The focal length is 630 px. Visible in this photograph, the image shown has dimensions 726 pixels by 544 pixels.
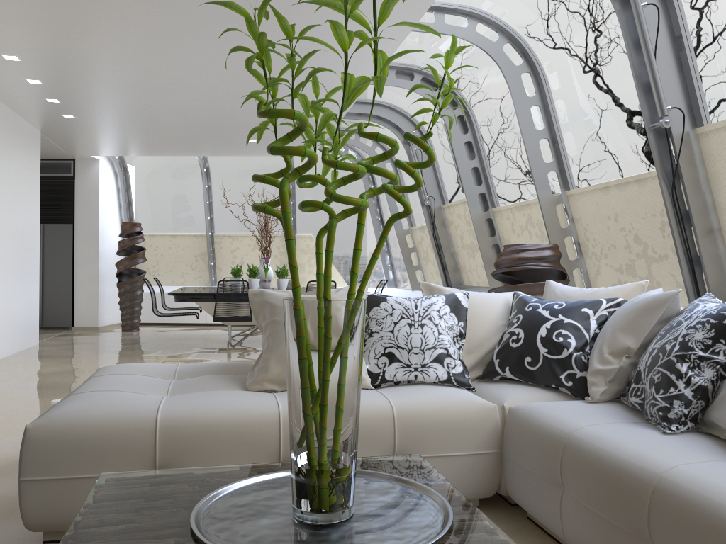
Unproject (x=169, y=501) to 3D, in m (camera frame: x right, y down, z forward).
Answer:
(-0.49, 0.58, 1.58)

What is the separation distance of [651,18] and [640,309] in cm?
230

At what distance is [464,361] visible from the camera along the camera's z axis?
10.2 ft

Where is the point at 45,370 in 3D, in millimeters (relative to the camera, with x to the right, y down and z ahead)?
(-3179, 991, 6299)

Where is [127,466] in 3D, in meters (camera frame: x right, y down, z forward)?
(-0.86, 0.71, 2.29)

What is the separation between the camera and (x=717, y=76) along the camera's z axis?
3.75m

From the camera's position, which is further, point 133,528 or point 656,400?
point 656,400

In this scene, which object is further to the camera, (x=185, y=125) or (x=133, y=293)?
(x=133, y=293)

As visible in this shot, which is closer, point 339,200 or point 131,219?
point 339,200

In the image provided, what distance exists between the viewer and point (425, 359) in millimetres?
2878

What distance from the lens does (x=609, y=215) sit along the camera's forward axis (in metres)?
5.01

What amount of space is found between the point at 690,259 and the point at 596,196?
122cm

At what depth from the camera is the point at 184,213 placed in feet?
38.7

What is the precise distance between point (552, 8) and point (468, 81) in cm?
177

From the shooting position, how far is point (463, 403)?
8.64 feet

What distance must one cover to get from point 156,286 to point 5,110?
5168 mm

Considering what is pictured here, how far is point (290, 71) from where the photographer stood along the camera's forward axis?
594 cm

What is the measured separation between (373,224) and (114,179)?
4727 mm

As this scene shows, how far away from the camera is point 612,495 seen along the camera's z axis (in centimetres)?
188

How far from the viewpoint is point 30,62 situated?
573 cm

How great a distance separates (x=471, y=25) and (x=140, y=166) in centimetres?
792

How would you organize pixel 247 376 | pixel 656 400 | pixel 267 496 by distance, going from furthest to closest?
pixel 247 376, pixel 656 400, pixel 267 496

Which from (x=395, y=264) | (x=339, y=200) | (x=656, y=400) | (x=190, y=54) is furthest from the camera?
(x=395, y=264)
